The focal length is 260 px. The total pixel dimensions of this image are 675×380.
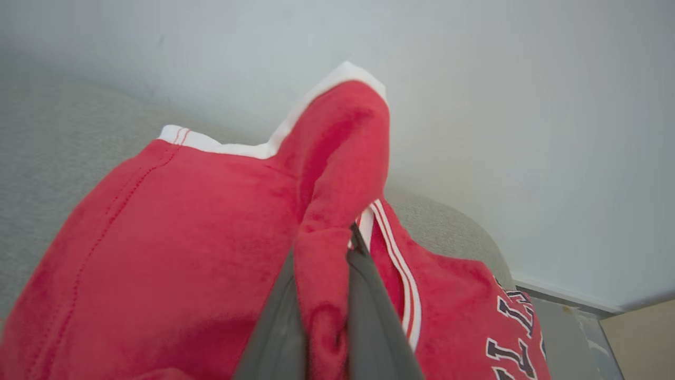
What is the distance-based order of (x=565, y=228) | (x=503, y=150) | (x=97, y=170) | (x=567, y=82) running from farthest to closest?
(x=565, y=228), (x=503, y=150), (x=567, y=82), (x=97, y=170)

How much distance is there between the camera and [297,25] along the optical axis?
304 millimetres

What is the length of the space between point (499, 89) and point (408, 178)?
0.174m

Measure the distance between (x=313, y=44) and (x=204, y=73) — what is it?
16.2 cm

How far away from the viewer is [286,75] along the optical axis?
1.136ft

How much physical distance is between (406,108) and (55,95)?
0.381m

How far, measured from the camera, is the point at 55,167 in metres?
0.179

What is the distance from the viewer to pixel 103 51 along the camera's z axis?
0.349m

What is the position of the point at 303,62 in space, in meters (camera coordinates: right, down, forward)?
(-0.043, -0.192, 0.332)

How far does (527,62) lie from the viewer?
29.8 centimetres

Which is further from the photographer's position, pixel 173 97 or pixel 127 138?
pixel 173 97

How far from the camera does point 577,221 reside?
455 mm

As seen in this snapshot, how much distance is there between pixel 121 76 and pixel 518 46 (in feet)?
1.762

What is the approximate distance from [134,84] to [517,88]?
536 millimetres

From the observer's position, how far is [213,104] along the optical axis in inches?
15.33

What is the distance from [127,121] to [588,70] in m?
0.504

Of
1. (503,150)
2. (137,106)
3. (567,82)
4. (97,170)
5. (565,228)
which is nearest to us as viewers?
(97,170)

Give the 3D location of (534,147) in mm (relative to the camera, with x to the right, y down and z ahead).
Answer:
(289, -92, 370)

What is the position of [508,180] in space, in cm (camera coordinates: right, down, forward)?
(28.0, -4.9, 41.6)

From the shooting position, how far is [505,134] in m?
0.364

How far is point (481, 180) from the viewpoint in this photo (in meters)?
0.423

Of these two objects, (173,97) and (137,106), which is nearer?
(137,106)

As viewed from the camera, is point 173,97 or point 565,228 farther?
point 565,228
